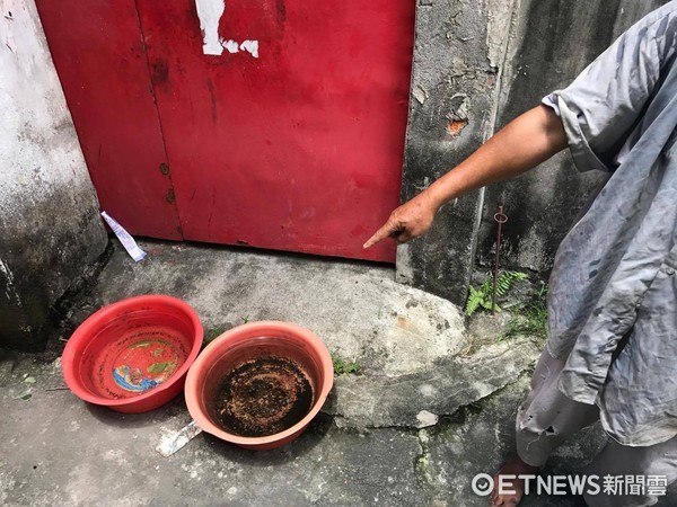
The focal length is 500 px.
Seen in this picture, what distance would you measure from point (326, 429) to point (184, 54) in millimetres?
2151

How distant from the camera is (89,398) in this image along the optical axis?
7.81 feet

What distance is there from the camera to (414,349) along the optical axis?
2879 mm

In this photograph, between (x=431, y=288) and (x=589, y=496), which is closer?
(x=589, y=496)

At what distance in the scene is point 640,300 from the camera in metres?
1.41

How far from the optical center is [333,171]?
3.02 m

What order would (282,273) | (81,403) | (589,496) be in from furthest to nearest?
(282,273)
(81,403)
(589,496)

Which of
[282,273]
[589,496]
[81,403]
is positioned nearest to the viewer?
[589,496]

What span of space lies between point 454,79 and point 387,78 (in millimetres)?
373

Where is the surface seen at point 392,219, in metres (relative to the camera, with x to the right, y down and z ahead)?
(0.19, -0.12, 1.74)

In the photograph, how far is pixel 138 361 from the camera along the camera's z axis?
9.41ft

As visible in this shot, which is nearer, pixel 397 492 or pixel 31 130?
pixel 397 492

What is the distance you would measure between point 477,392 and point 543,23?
6.11ft

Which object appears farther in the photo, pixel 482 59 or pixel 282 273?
pixel 282 273

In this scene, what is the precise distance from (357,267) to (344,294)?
0.27 metres

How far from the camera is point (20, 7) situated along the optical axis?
2.64 meters

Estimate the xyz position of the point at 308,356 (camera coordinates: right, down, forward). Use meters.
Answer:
(-0.16, 0.54, 2.64)

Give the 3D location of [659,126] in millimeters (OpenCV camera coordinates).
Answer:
(827, -327, 1293)

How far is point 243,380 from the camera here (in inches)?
105

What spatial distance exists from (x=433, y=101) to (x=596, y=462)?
1.74 m

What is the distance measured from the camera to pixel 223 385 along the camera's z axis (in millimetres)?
2645

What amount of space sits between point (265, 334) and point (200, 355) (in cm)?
36

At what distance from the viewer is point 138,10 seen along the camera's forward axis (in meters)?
2.67
